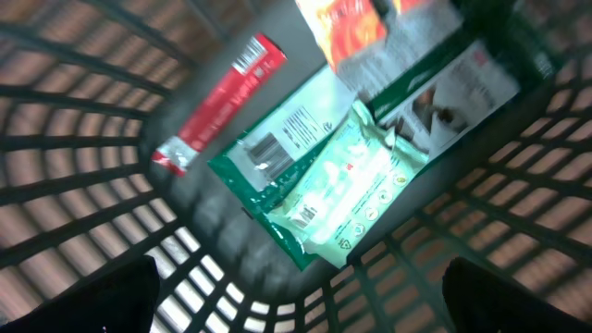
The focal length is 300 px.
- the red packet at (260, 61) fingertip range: 224 millimeters.
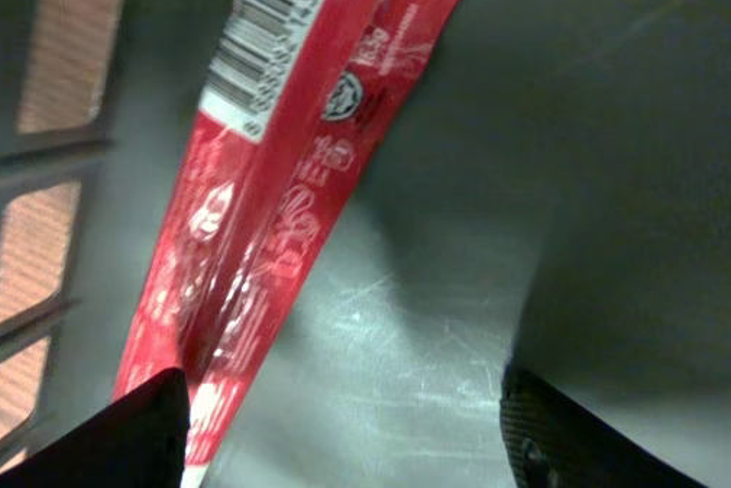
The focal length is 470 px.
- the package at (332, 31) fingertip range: 68 millimeters.
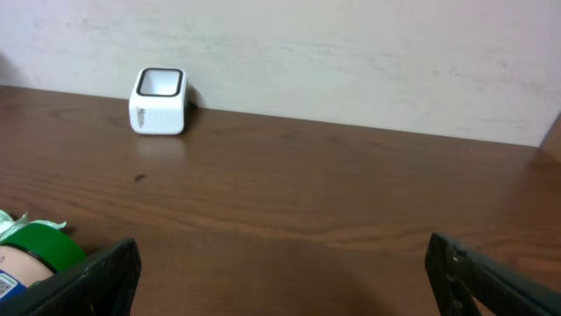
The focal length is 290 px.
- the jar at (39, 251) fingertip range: 209 millimeters.
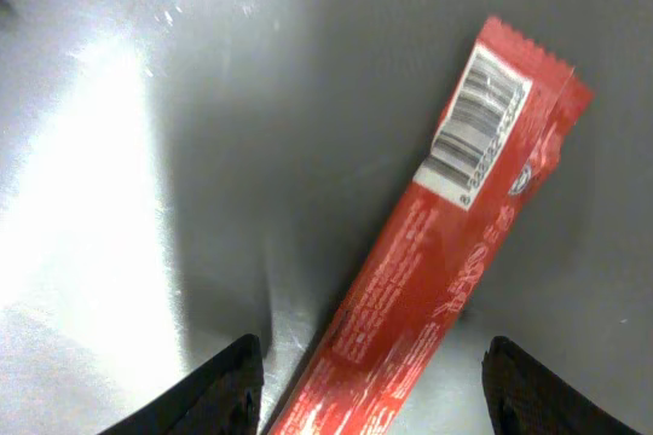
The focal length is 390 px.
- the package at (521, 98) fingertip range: 71 millimeters.
